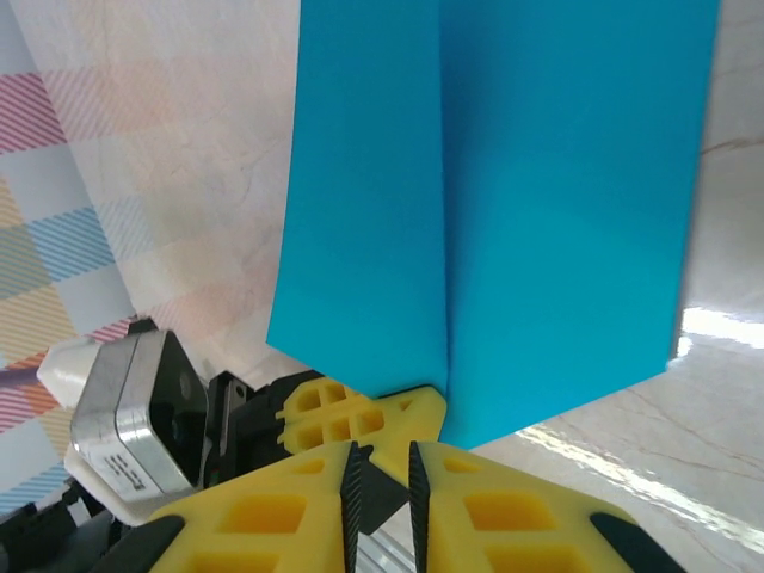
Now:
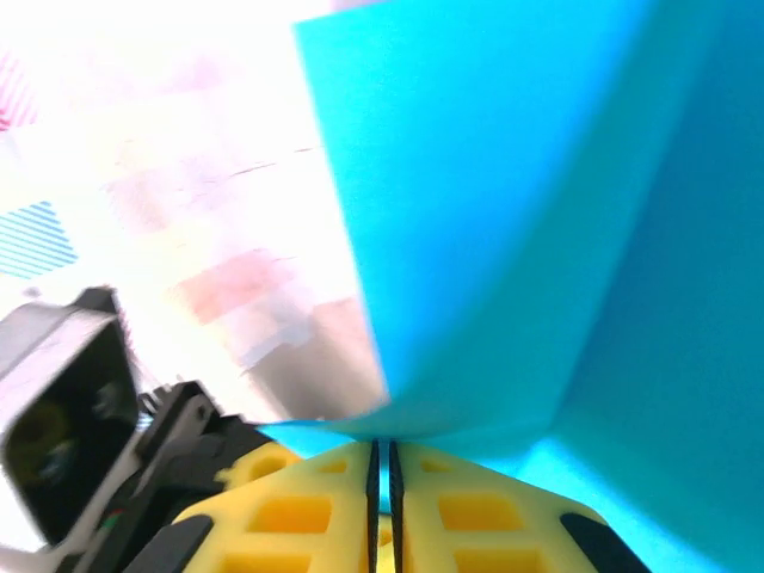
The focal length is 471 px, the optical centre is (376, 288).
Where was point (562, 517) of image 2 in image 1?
on the gripper
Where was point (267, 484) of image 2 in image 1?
on the gripper
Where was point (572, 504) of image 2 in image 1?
on the gripper
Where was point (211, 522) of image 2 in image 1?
on the gripper
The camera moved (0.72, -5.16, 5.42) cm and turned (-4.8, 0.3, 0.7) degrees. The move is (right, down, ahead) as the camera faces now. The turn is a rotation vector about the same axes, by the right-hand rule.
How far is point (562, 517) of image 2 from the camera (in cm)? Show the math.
In image 1: it moves with the camera, so can't triangulate
Estimated depth: about 6.1 cm
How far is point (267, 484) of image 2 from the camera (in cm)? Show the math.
In image 1: it moves with the camera, so can't triangulate
Estimated depth: about 7.2 cm
